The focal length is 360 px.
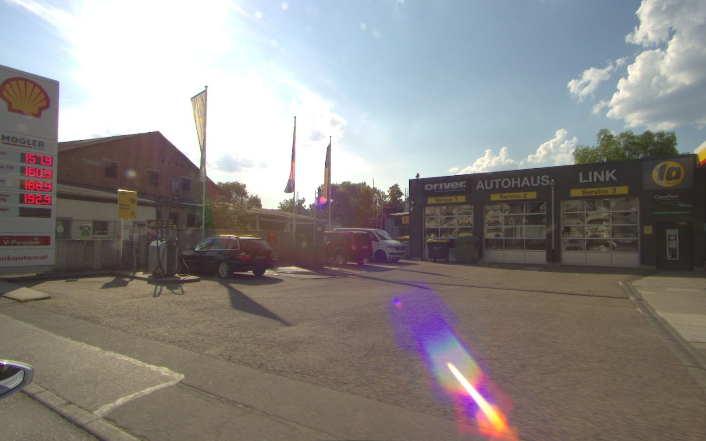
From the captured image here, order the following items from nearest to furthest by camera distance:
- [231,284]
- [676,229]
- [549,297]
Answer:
[549,297], [231,284], [676,229]

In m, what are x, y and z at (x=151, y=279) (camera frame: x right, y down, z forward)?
(-6.21, 1.56, 11.09)

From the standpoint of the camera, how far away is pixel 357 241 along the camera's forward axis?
18.3m

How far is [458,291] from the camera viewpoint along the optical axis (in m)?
10.2

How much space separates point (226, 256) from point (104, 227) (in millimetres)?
13619

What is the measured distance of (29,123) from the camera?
37.0ft

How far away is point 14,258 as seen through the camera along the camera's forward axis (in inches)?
432

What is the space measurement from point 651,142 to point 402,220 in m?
22.3

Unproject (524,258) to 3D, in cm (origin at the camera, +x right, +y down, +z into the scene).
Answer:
(965, 172, 2039)

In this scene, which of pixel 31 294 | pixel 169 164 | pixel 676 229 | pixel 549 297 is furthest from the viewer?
pixel 169 164

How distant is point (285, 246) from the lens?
2090cm

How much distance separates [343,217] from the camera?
3132 inches

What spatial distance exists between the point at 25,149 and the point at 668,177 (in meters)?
25.4

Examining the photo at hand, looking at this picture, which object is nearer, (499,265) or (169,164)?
(499,265)

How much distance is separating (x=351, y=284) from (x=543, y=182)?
13.8 metres

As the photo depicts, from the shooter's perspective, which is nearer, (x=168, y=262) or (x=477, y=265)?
(x=168, y=262)

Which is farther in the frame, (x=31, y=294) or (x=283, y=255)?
(x=283, y=255)

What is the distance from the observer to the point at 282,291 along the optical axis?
934cm

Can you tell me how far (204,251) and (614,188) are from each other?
1912 centimetres

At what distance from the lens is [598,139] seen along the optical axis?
106 ft

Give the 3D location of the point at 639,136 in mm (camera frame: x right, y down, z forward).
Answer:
(24526, -7484, 30917)

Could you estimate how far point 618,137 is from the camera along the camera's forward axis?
105 ft

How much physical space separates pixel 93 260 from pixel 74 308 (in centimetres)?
812
